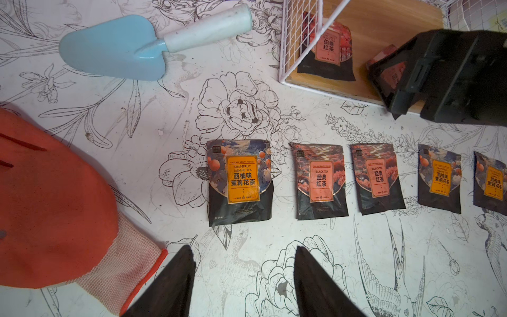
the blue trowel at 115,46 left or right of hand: left
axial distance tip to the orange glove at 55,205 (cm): 6.2
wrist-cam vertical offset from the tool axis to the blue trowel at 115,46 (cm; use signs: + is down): -10.0
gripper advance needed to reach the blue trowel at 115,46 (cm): 15.7
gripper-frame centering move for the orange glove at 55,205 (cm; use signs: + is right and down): (-17.2, 2.2)
